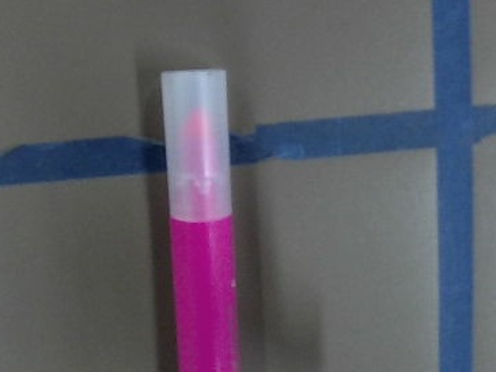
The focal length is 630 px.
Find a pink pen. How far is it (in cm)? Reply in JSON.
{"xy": [195, 94], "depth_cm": 14.7}
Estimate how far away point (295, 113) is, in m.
0.16
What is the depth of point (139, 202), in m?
0.16
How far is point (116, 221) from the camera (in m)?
0.16
